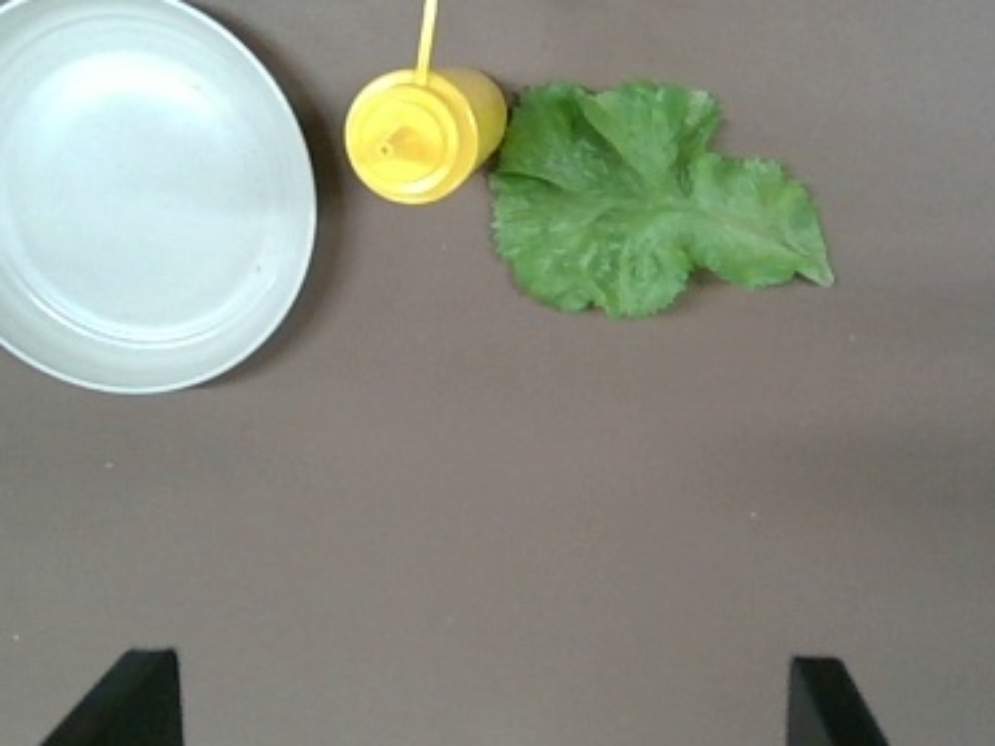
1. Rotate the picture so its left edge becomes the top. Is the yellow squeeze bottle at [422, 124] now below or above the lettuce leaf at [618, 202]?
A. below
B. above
B. above
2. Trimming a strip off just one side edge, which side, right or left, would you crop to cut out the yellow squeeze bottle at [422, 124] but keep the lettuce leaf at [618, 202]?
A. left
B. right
A. left
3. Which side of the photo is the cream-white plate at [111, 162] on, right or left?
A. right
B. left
B. left
